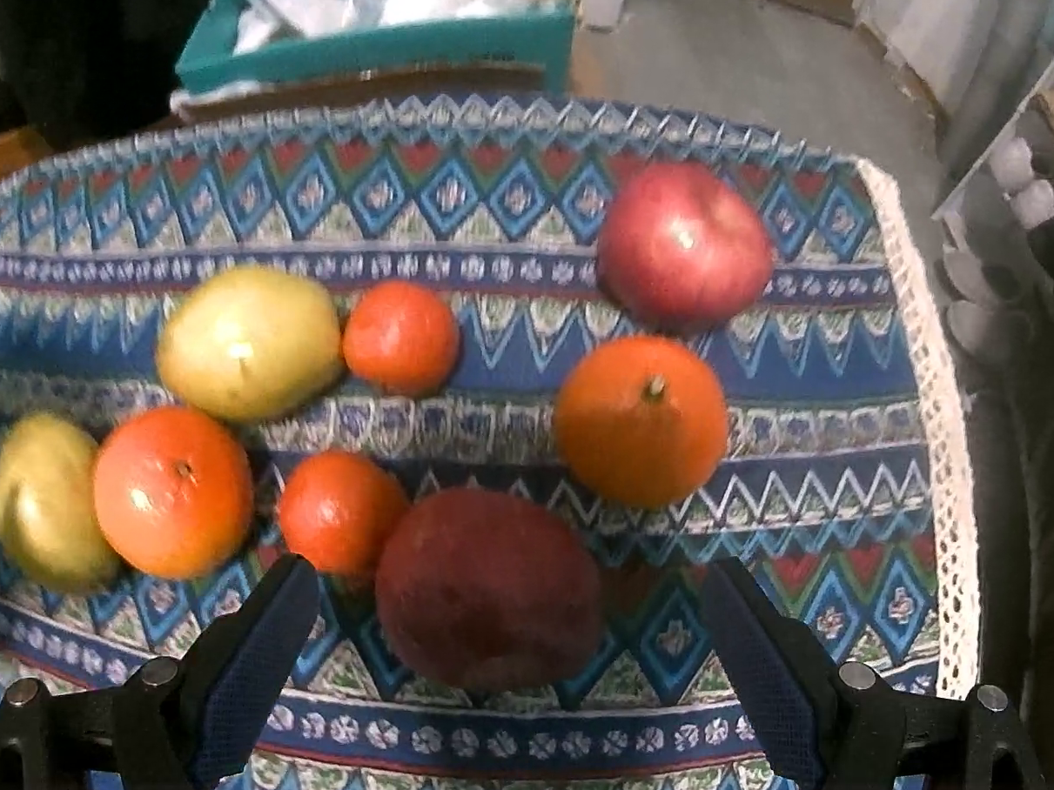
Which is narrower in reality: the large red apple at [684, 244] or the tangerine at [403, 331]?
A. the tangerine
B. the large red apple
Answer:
A. the tangerine
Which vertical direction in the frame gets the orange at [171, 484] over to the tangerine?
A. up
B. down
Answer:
A. up
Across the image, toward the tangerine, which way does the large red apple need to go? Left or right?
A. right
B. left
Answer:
B. left
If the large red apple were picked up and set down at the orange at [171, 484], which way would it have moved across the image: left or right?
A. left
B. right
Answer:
A. left
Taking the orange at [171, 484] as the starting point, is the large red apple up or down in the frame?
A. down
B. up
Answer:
B. up
